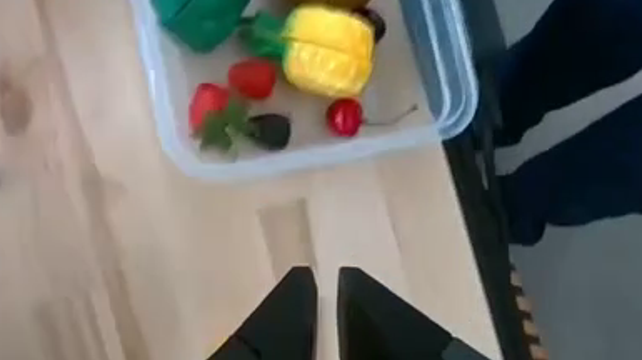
Point (x=202, y=4): more than 140mm from the lens or not? Format: JSON
Answer: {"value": true}
Estimate the distance that separates point (x=65, y=10) and point (x=0, y=112). Answer in mm. Format: JSON
Answer: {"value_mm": 69}
How far is point (x=541, y=327) from where the picture was taken? Answer in mm. Format: JSON
Answer: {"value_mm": 1292}
From the camera's point of view, is point (x=65, y=10) more than 200mm away? Format: JSON
Answer: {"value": true}
Range to point (x=237, y=87)? Answer in mm. Format: JSON
Answer: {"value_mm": 305}
If I'm looking through this camera, how far away is point (x=329, y=235)? Answer in mm. Format: JSON
Answer: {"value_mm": 335}
Looking at this photo, what's the depth of point (x=240, y=95)? Answer in mm. Format: JSON
Answer: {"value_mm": 305}
Under 140mm from the camera, point (x=0, y=112)? Format: JSON
Answer: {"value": false}
